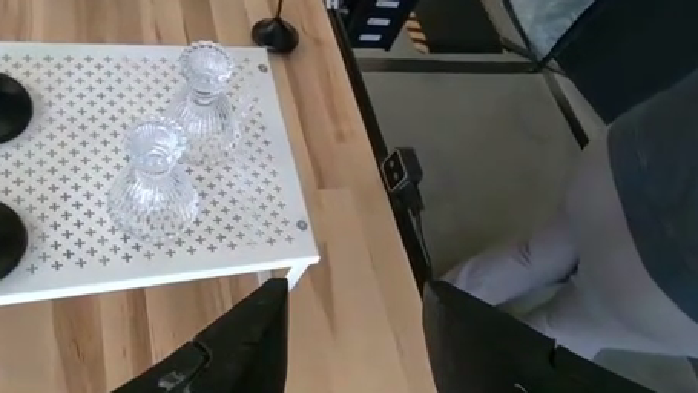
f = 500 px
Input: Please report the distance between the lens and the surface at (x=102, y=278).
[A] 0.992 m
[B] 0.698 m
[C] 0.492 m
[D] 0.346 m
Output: [D] 0.346 m
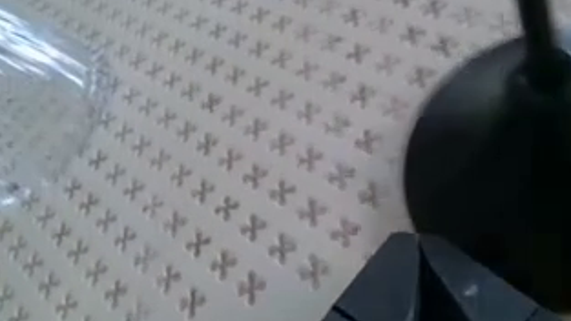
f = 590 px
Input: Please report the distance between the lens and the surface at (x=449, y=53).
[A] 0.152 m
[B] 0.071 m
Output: [A] 0.152 m
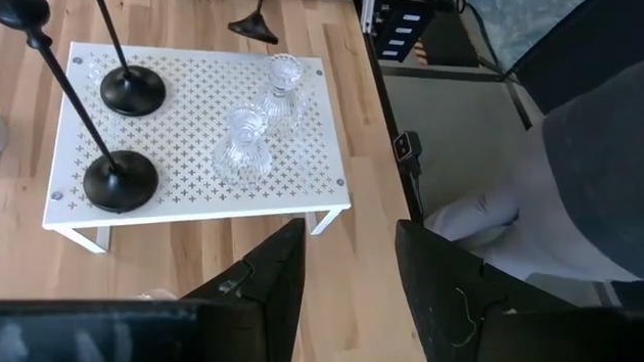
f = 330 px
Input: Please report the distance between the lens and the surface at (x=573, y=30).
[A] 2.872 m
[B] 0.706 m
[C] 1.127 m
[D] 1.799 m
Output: [D] 1.799 m
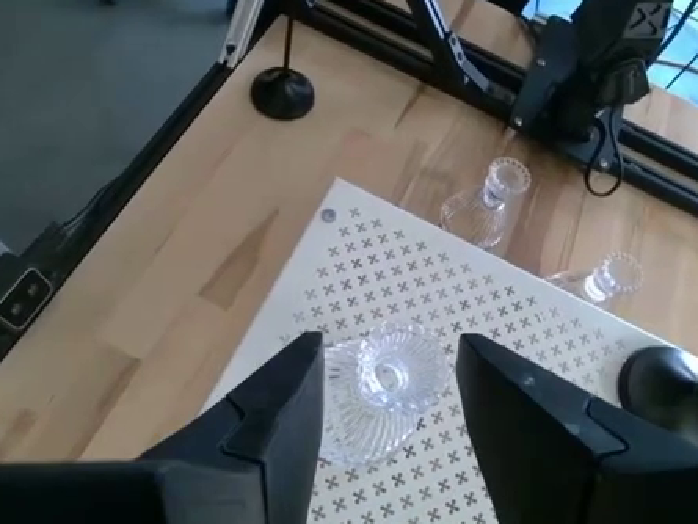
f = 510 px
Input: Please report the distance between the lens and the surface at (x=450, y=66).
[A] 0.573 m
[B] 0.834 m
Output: [A] 0.573 m
